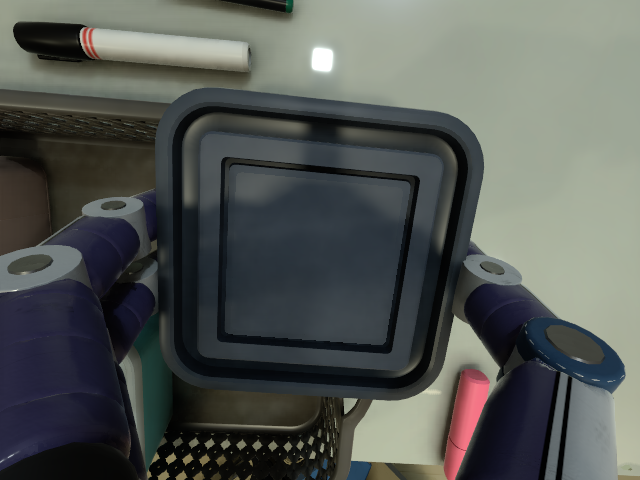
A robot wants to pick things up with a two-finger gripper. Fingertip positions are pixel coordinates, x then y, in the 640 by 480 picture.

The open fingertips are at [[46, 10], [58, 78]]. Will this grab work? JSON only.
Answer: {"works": false, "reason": "off_balance"}

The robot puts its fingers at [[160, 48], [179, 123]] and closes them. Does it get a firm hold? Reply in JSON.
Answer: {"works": false, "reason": "finger_hits_object"}

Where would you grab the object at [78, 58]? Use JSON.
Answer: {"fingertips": [[141, 17], [145, 84]]}

